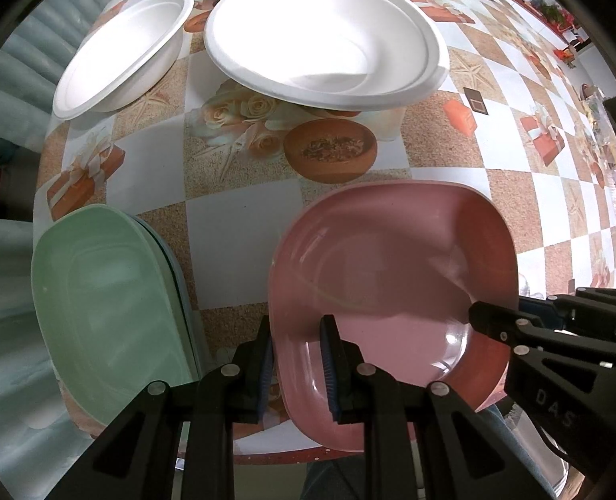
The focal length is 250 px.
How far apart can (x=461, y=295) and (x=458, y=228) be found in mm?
46

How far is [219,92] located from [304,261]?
5.06 inches

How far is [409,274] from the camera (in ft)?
0.462

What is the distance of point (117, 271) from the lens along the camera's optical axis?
0.129 meters

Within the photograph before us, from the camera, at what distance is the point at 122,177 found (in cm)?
13.3

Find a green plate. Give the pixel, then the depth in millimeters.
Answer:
(105, 301), 129 millimeters

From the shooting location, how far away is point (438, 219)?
138mm

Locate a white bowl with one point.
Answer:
[121,54]

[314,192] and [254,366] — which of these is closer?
[254,366]

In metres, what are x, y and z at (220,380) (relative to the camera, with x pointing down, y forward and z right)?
(0.042, 0.068, -0.028)

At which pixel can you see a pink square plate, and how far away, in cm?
[388,277], 13.9 cm

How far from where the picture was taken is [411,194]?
12.6 cm

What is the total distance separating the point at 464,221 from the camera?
0.135m

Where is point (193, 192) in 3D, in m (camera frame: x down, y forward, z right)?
(-0.036, 0.135, -0.069)

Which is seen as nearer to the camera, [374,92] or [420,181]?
[420,181]

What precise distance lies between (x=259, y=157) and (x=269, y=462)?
0.220 metres

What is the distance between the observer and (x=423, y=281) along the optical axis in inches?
5.58

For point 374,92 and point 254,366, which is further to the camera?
point 374,92

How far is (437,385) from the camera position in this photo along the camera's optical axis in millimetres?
63

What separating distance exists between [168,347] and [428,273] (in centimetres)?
17.3
